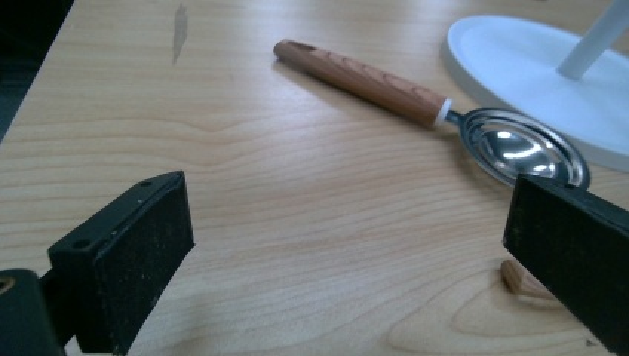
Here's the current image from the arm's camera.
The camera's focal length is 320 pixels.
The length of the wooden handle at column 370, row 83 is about 11.9 cm.
